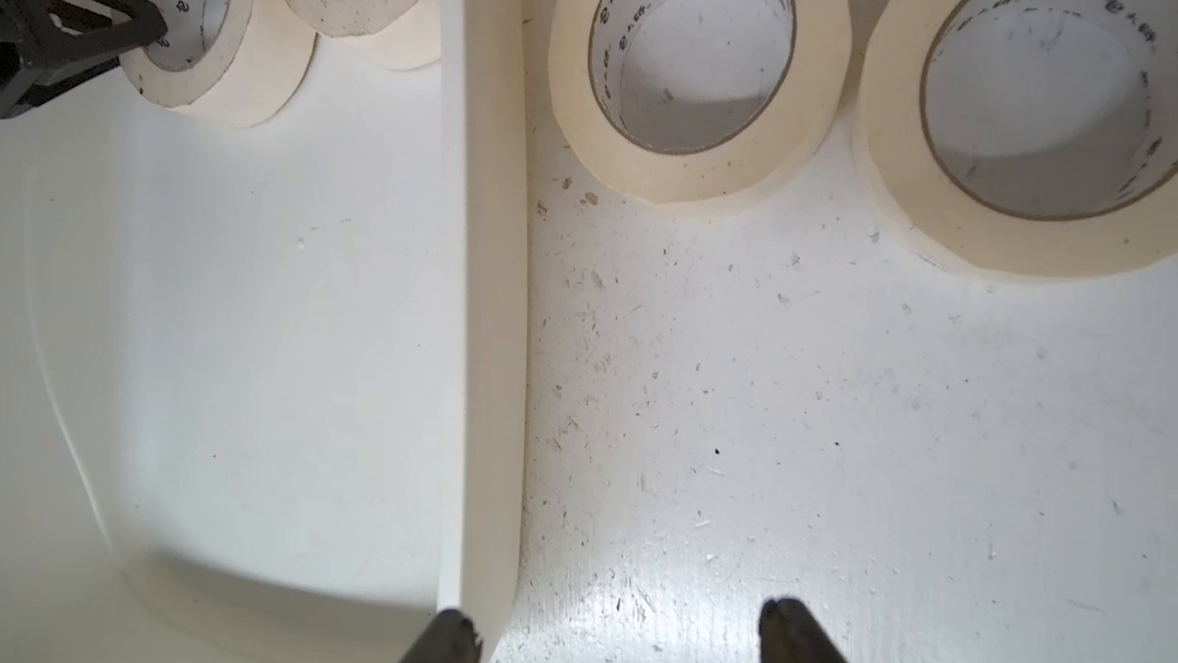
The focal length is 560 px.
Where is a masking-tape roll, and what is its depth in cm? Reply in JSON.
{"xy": [698, 56], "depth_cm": 24.6}
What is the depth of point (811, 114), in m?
0.200
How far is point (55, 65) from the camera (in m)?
0.266
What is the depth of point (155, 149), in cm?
34.8
